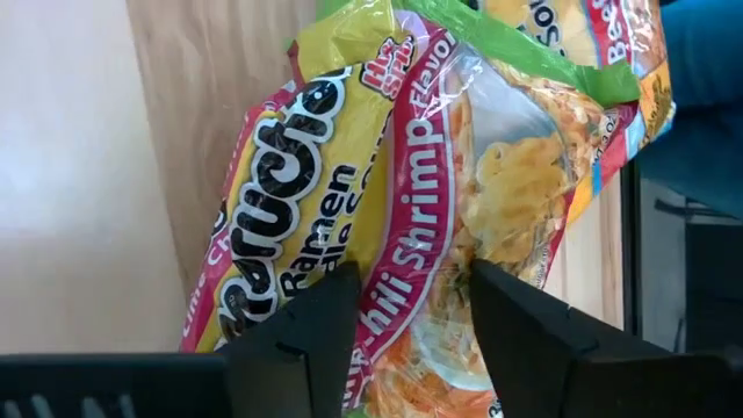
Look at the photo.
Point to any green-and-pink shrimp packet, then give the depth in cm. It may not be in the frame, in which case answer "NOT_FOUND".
(383,197), 10.8 centimeters
